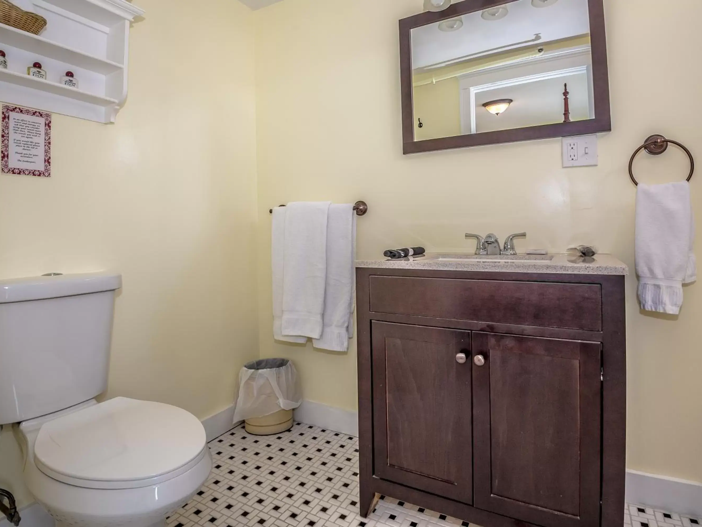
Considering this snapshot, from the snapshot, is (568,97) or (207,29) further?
(207,29)

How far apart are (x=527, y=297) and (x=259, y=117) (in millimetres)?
1646

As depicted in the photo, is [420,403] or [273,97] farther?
[273,97]

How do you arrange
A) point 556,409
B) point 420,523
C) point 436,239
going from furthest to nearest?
point 436,239 > point 420,523 > point 556,409

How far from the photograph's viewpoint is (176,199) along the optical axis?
1.73 m

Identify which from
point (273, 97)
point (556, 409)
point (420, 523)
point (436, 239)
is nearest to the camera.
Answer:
point (556, 409)

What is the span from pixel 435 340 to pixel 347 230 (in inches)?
27.5

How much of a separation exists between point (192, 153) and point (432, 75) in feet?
3.56

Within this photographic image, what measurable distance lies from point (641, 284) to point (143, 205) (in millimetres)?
1797

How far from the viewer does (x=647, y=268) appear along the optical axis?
48.6 inches

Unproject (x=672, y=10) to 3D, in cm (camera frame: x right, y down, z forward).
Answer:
(104, -82, 128)

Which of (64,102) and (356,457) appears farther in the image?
(356,457)

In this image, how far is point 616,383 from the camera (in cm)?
99

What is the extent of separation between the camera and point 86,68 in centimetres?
141

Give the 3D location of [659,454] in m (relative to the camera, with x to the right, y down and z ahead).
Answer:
(1.05, 0.65, 1.34)

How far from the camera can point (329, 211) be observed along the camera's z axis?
1751 millimetres

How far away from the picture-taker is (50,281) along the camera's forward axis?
117 cm

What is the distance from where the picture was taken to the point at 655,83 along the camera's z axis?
1305 mm

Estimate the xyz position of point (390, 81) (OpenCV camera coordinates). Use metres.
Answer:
(0.17, -0.79, 1.74)

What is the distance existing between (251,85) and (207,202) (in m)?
0.71

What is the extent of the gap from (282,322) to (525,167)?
120 centimetres

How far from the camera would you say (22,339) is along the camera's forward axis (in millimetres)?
1123

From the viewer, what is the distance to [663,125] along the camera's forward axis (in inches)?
51.2
